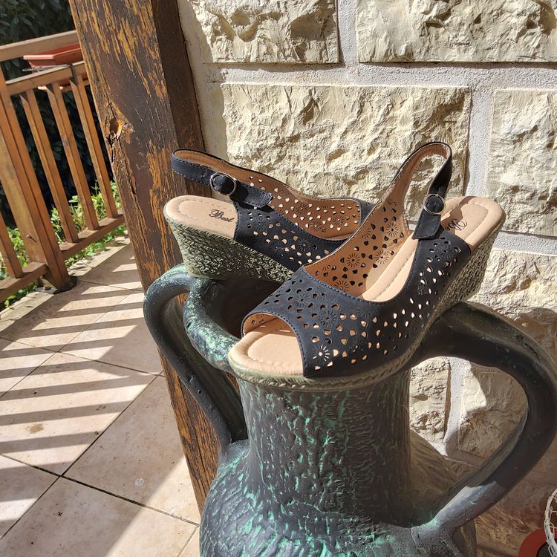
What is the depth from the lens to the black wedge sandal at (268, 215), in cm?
46.2
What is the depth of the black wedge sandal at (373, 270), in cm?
37.3
